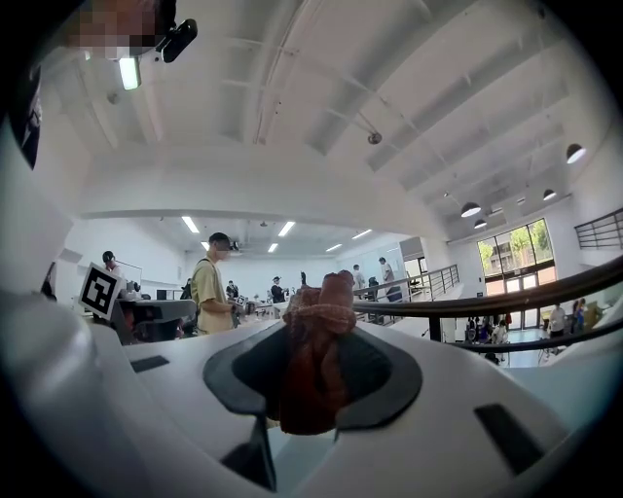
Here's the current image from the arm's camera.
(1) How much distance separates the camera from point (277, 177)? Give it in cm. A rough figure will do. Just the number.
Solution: 213
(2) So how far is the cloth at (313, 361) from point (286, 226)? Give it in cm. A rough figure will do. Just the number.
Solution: 413
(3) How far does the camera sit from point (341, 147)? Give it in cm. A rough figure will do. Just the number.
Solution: 267
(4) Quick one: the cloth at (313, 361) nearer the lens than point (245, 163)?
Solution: Yes.
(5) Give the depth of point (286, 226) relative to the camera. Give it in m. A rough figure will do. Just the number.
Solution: 4.07
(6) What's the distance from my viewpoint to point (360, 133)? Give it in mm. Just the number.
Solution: 2402
